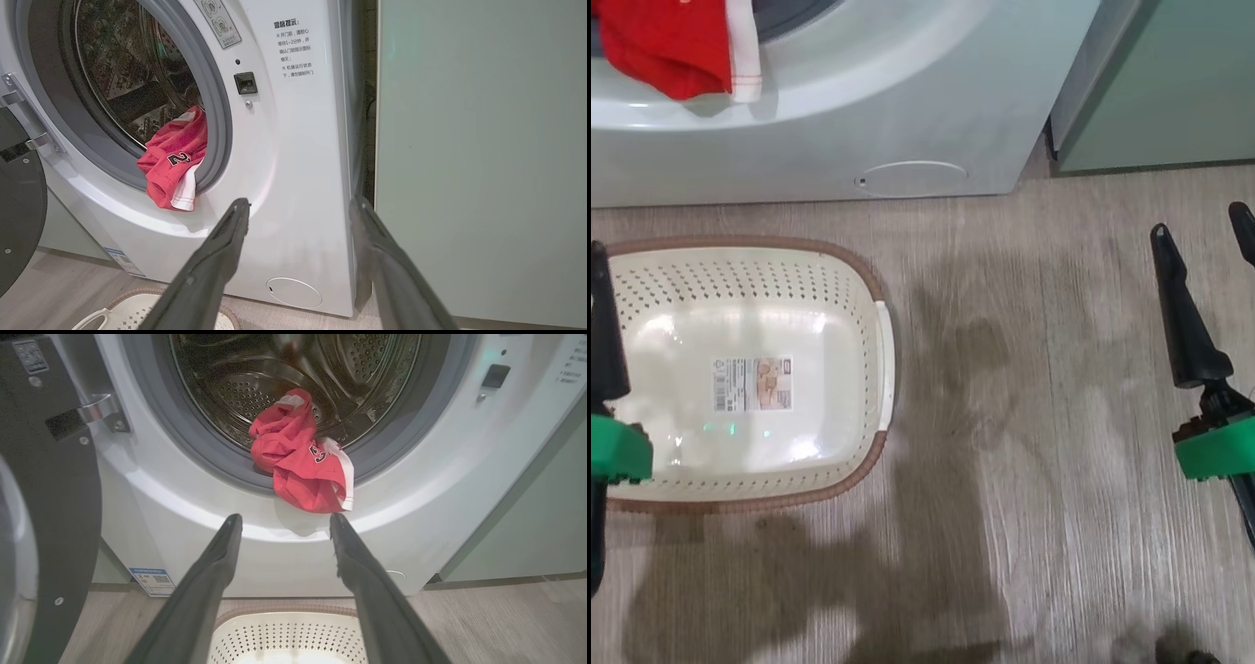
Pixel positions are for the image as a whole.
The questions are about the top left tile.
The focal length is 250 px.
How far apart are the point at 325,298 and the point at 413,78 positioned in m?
0.407

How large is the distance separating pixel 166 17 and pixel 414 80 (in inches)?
9.85

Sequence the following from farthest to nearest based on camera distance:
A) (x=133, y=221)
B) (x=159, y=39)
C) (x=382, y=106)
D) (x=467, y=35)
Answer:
(x=159, y=39) → (x=133, y=221) → (x=382, y=106) → (x=467, y=35)

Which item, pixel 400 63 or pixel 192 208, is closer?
pixel 400 63

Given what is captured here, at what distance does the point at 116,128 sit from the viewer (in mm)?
475

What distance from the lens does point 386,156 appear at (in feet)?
0.870

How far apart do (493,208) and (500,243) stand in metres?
0.062

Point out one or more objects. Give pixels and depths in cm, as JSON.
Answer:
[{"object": "pale green cabinet", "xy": [496, 159], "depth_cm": 23.7}]

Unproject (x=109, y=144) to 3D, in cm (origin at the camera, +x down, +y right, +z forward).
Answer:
(-3.7, -33.3, 44.4)

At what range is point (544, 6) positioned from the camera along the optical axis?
0.546ft

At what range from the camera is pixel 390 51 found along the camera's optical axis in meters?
0.209

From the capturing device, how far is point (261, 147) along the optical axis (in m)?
0.314

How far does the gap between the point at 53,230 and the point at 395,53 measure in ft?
2.928

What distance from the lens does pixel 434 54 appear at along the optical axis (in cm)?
20.2

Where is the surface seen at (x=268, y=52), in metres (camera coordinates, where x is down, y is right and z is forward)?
(-0.103, -0.023, 0.227)

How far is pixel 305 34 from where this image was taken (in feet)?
0.694

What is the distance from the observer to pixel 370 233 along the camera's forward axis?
8.2cm

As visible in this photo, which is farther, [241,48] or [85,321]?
[85,321]
